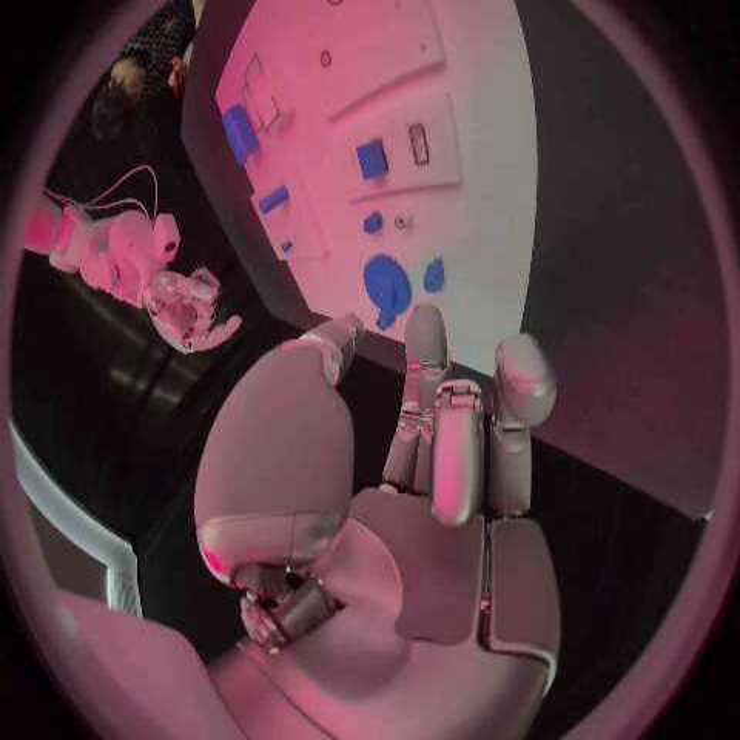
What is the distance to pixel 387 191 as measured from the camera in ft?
0.526

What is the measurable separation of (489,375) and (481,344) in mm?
32

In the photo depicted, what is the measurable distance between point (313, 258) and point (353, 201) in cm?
12.7

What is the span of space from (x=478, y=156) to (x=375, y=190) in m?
0.092

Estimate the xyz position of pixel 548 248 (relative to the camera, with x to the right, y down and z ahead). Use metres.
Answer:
(0.124, -0.069, 0.107)

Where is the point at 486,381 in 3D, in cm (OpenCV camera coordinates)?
(12.9, 1.0, 21.8)

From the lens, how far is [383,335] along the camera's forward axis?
30.8 cm

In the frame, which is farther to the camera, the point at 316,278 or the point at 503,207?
the point at 316,278

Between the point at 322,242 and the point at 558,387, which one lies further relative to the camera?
the point at 322,242

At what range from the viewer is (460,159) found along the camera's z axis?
109mm

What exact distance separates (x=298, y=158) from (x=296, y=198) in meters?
0.045

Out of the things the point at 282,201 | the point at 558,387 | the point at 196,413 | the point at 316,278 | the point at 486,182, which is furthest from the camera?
the point at 196,413

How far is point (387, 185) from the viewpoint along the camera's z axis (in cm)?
15.0

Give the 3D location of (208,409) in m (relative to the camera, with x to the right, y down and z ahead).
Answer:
(-1.020, 0.192, 1.059)

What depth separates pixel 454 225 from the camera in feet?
0.479

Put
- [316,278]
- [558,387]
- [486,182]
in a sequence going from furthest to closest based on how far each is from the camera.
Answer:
1. [316,278]
2. [558,387]
3. [486,182]

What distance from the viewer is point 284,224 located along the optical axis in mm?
264

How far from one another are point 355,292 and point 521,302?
0.210m

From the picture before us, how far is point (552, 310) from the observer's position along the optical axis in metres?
0.130

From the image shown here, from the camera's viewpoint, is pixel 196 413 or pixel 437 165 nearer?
pixel 437 165

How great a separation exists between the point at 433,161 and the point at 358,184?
0.256 feet

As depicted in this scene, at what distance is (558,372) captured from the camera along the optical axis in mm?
156

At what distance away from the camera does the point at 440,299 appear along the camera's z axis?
0.204 m
